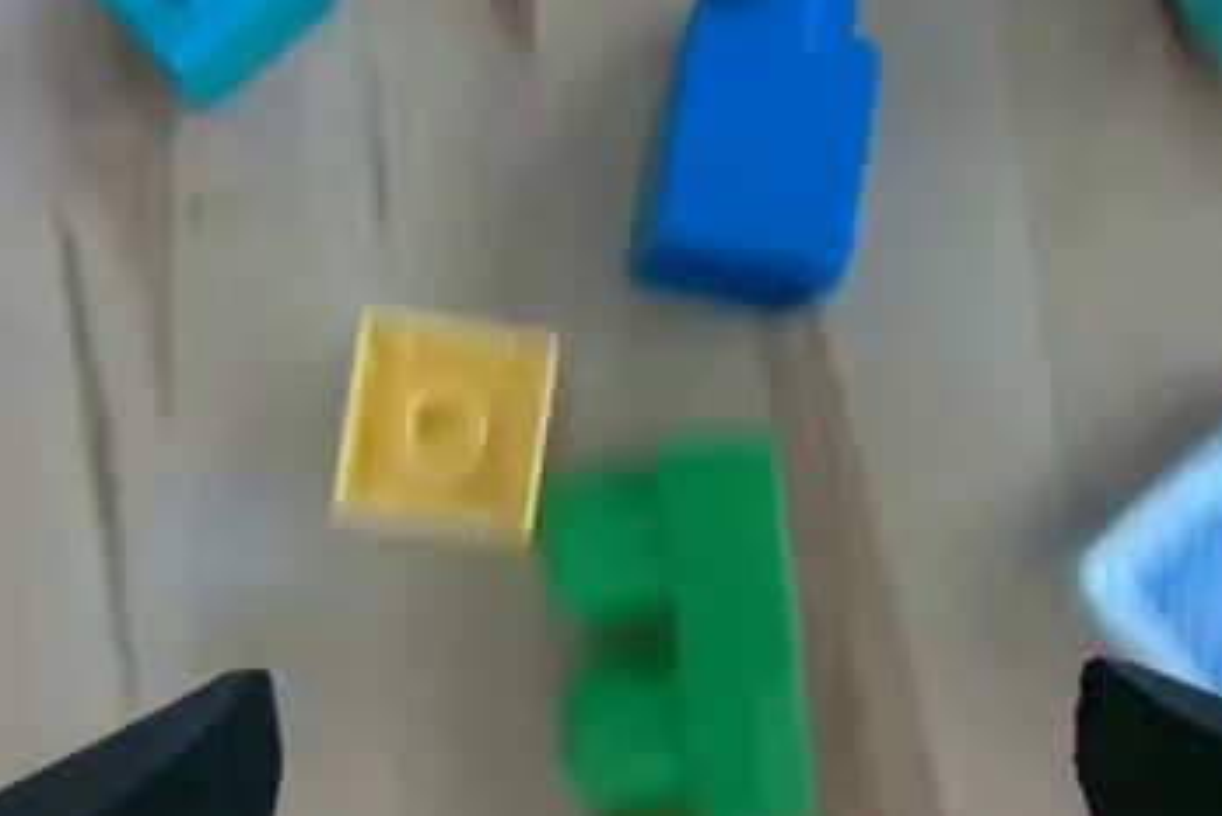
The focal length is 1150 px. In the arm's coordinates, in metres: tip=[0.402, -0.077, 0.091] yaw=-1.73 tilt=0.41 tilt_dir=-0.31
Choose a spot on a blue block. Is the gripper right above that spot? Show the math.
Blue block: pixel (751, 117)
Spot straight below the gripper: (630, 671)
Gap right in the picture ≈ 0.017 m
Gap up in the picture ≈ 0.087 m
Picture right, in the arm's axes = (cos(yaw), sin(yaw)) = (cos(-1.73), sin(-1.73)) = (-0.159, -0.987)
Picture up, in the arm's axes = (-sin(yaw), cos(yaw)) = (0.987, -0.159)
Move = gap right × picture right + gap up × picture up = 0.017 × (-0.159, -0.987) + 0.087 × (0.987, -0.159) = (0.083, -0.031) m
Target = tip + move = (0.402, -0.077) + (0.083, -0.031) = (0.485, -0.108) m
Length of the move = √(0.083² + (-0.031)²) = 0.089 m
Lined up (within 0.02 m)? 0.089 ≥ 0.02, so no
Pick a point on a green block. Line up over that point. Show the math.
Green block: pixel (674, 670)
Spot straight below the gripper: (630, 671)
Gap right in the picture ≈ 0.007 m
Gap up in the picture ≈ 0.000 m
Picture right, in the arm's axes = (cos(yaw), sin(yaw)) = (cos(-1.73), sin(-1.73)) = (-0.159, -0.987)
Picture up, in the arm's axes = (-sin(yaw), cos(yaw)) = (0.987, -0.159)
Move = gap right × picture right + gap up × picture up = 0.007 × (-0.159, -0.987) + 0.000 × (0.987, -0.159) = (-0.001, -0.007) m
Target = tip + move = (0.402, -0.077) + (-0.001, -0.007) = (0.401, -0.084) m
Length of the move = √((-0.001)² + (-0.007)²) = 0.007 m
Lined up before moving (within 0.02 m)? 0.007 < 0.02, so yes
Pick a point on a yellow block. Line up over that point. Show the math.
Yellow block: pixel (442, 422)
Spot straight below the gripper: (630, 671)
Gap right in the picture ≈ -0.031 m
Gap up in the picture ≈ 0.040 m
Picture right, in the arm's axes = (cos(yaw), sin(yaw)) = (cos(-1.73), sin(-1.73)) = (-0.159, -0.987)
Picture up, in the arm's axes = (-sin(yaw), cos(yaw)) = (0.987, -0.159)
Move = gap right × picture right + gap up × picture up = -0.031 × (-0.159, -0.987) + 0.040 × (0.987, -0.159) = (0.044, 0.024) m
Target = tip + move = (0.402, -0.077) + (0.044, 0.024) = (0.446, -0.053) m
Length of the move = √(0.044² + 0.024²) = 0.050 m
Lined up before moving (within 0.02 m)? 0.050 ≥ 0.02, so no
